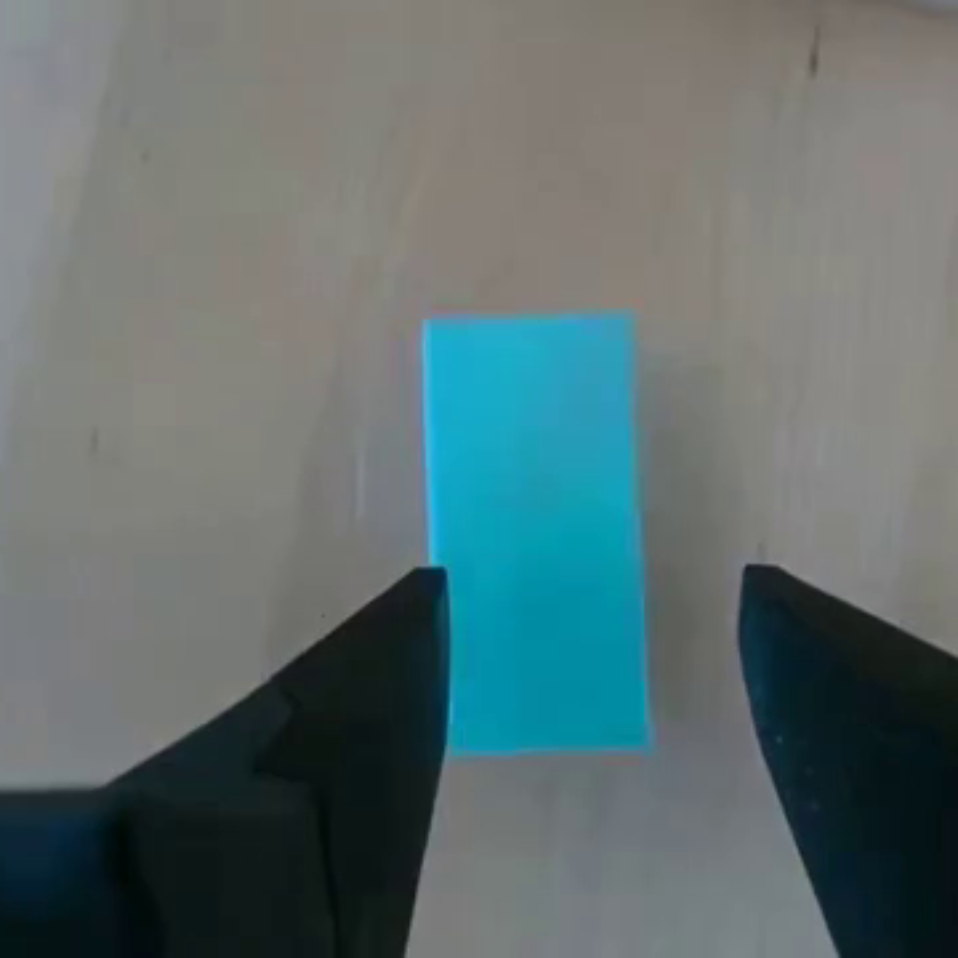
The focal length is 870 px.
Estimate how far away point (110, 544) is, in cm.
13.3
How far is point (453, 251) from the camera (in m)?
0.136
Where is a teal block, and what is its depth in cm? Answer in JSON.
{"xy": [525, 373], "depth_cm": 11.7}
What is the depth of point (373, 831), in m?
0.071
